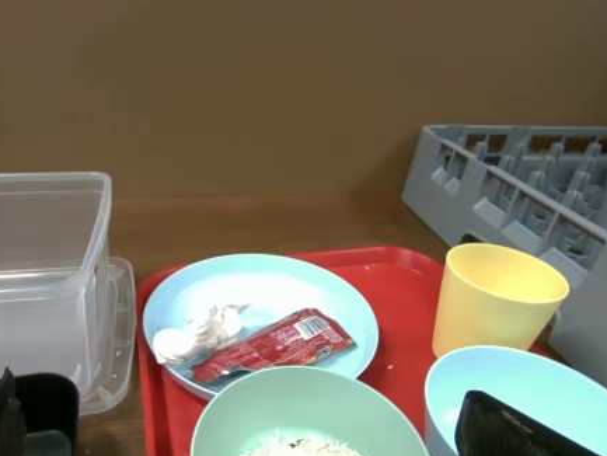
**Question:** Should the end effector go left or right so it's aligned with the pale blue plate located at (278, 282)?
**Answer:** It's right for the pale blue plate located at (278, 282).

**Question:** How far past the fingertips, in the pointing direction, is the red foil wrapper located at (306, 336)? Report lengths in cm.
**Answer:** Roughly 21.5 cm.

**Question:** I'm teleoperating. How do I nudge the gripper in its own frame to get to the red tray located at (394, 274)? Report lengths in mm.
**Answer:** The hand-frame displacement from the fingertips to the red tray located at (394, 274) is 156 mm right, 148 mm down and 334 mm forward.

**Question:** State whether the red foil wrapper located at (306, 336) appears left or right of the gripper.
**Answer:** My answer: right.

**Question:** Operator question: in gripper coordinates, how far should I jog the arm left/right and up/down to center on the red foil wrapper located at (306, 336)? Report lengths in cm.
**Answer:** Aligning the claw with the red foil wrapper located at (306, 336) in the gripper frame takes 5.1 cm right and 13.8 cm down.

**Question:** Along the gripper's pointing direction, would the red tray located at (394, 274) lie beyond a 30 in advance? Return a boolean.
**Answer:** False

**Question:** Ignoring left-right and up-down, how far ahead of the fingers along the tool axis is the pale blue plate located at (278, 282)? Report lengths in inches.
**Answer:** Still 11.9 in.

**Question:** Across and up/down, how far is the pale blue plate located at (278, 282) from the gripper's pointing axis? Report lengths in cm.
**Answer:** The sideways and vertical offset from the gripper's axis to the pale blue plate located at (278, 282) is 3.6 cm right and 14.1 cm down.

